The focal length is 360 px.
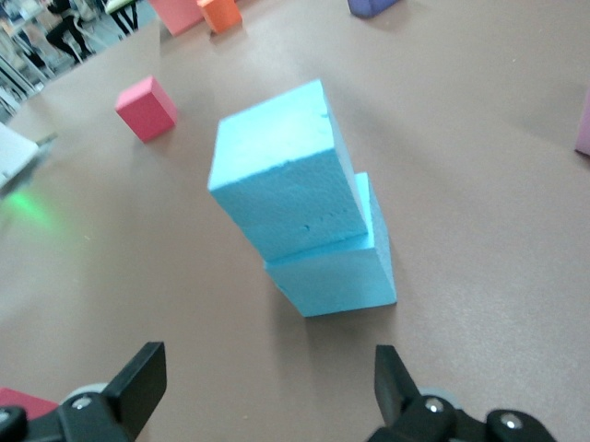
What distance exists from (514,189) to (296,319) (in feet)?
0.551

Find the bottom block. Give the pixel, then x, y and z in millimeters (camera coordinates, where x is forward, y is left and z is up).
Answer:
(336, 267), at (193, -21, -24)

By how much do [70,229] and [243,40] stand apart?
0.437 m

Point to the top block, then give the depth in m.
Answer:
[281, 170], 0.147 m

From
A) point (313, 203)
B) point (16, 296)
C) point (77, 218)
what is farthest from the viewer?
point (77, 218)

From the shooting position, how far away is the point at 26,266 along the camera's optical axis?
426mm

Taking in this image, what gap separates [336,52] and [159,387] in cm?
44.6

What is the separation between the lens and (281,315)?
0.796 ft

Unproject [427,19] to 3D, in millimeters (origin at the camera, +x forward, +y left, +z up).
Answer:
(426, -157, 244)

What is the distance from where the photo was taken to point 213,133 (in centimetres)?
45.5

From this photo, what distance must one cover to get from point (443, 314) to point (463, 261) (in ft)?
0.122

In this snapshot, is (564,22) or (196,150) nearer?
(564,22)

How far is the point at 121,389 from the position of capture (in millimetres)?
114

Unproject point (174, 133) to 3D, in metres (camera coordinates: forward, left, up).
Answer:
(0.501, 0.173, 0.126)

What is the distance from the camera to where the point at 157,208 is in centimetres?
39.3

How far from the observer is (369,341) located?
0.208 m

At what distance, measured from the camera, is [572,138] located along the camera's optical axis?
0.240 m

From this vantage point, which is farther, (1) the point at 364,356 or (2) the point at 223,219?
(2) the point at 223,219

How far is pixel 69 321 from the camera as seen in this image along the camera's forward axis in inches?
12.87
